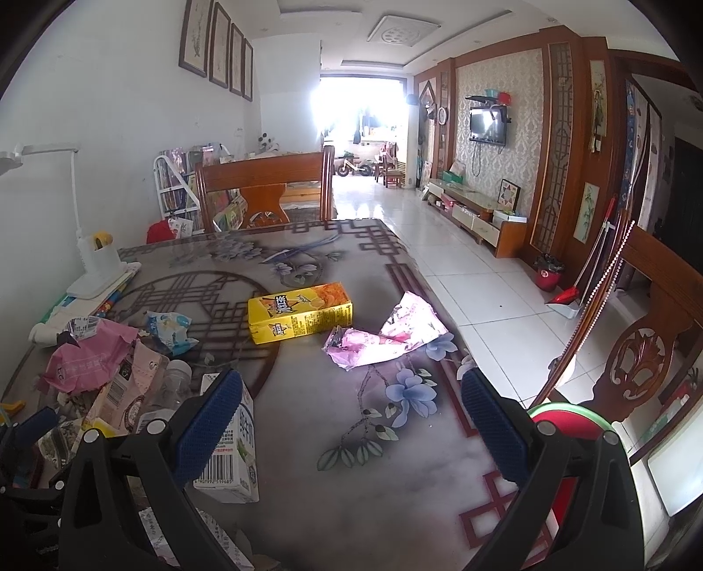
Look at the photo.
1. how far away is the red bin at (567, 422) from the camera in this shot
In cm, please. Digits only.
30.1
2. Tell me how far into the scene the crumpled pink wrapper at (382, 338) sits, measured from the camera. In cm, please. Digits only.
28.1
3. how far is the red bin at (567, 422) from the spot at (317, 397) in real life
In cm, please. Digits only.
40.4
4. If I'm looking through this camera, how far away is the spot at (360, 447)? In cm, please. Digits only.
21.7
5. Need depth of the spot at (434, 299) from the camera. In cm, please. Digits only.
41.2
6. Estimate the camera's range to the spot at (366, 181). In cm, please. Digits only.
502.7
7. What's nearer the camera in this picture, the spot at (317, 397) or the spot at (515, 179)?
spot at (317, 397)
